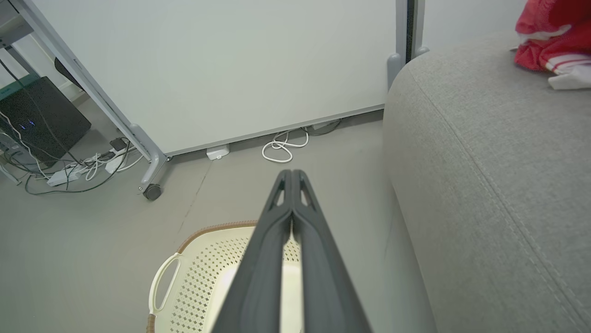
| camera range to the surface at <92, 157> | 127.4 cm. |
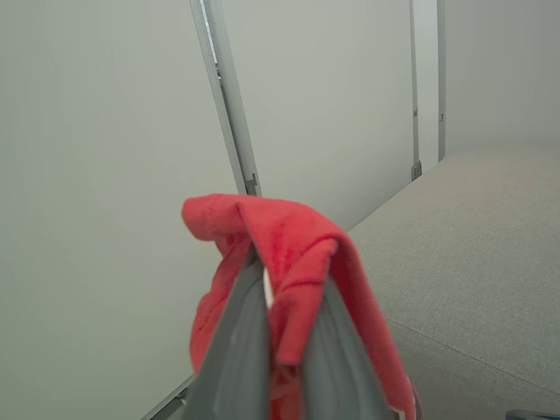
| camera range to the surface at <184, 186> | 65.5 cm. |
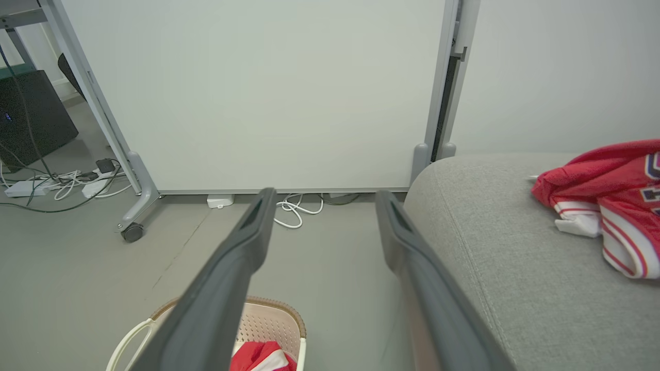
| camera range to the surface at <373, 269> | 68.1 cm. |
